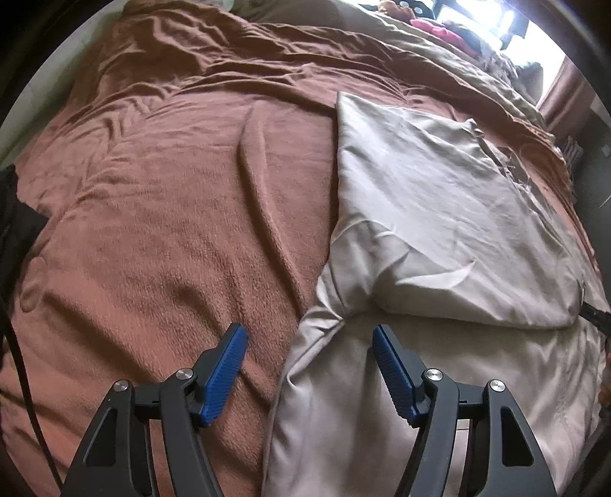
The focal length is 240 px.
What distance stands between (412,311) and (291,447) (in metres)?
0.095

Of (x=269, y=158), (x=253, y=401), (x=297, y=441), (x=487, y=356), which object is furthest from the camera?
(x=269, y=158)

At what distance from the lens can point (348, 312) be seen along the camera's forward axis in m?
0.115

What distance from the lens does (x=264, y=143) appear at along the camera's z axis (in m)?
0.189

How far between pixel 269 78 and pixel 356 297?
1.159 ft

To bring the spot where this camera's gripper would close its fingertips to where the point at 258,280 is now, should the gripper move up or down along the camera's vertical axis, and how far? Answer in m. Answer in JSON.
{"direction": "up", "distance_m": 0.027}

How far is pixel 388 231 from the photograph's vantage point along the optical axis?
0.130 m

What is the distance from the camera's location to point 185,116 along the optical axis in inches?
8.01

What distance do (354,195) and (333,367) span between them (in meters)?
0.104

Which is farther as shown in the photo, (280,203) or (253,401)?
(280,203)

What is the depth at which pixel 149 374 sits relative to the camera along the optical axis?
3.56 inches

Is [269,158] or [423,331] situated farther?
[269,158]

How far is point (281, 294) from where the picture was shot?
0.416 feet

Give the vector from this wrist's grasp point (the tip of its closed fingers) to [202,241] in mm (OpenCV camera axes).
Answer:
(-64, -50, 3)

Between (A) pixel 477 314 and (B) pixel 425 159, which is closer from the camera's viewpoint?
(A) pixel 477 314

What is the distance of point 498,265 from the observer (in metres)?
0.167

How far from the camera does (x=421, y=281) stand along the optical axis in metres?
0.118

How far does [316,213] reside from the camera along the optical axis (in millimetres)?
160

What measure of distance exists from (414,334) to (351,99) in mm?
278

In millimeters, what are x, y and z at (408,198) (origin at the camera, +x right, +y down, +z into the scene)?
(86, -56, 178)

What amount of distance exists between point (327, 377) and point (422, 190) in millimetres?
180

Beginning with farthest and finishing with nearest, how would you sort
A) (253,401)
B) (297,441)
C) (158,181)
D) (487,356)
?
(158,181) → (487,356) → (253,401) → (297,441)

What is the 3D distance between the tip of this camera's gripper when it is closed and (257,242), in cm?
5.8

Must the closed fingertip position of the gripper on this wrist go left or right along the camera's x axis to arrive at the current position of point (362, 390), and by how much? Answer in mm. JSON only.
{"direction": "right", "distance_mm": 28}

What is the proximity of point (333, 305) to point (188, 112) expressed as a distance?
10.58 inches

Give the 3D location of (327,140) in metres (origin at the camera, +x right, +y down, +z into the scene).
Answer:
(0.021, -0.125, 0.210)

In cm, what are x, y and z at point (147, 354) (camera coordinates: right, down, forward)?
(-8.2, 4.6, 9.4)
